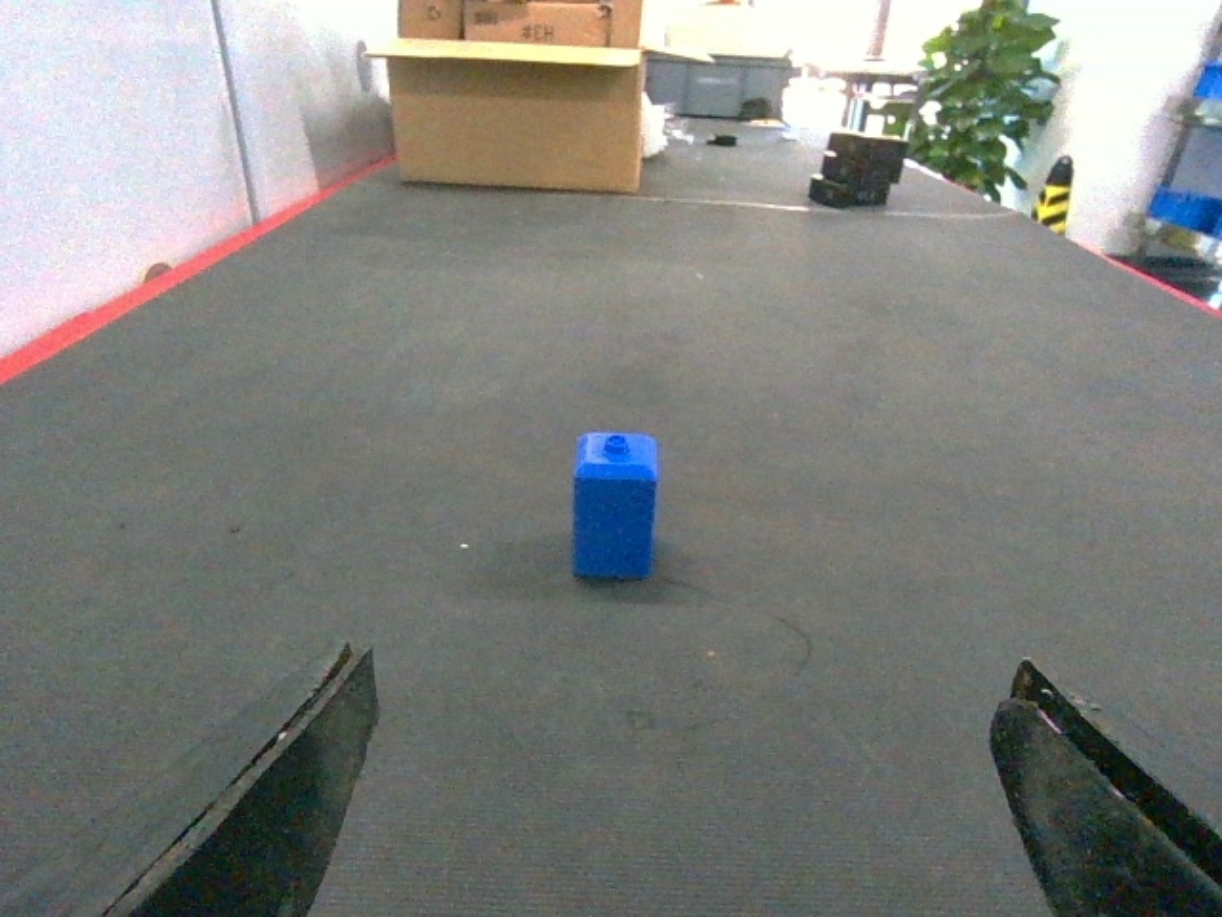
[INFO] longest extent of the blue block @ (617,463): 8 centimeters.
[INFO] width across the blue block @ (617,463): 4 centimeters.
